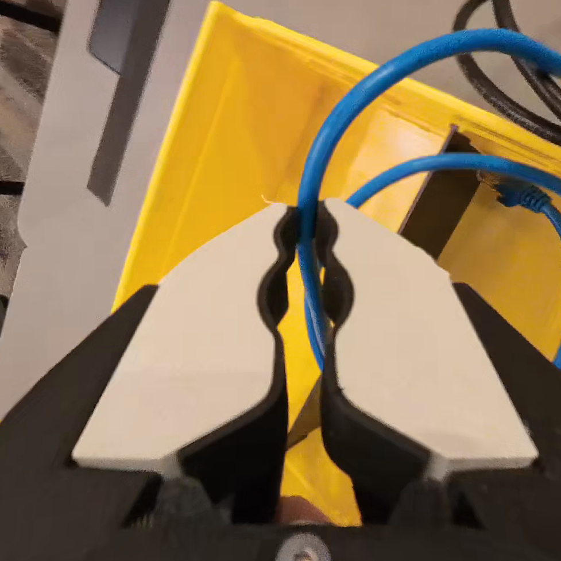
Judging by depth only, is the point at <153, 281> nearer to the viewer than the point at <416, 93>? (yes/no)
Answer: no
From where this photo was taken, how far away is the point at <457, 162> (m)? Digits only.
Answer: 0.165
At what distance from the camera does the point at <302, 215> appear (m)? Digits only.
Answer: 0.129
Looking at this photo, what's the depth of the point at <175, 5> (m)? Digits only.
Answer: 0.402
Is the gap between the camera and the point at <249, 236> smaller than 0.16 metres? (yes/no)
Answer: yes
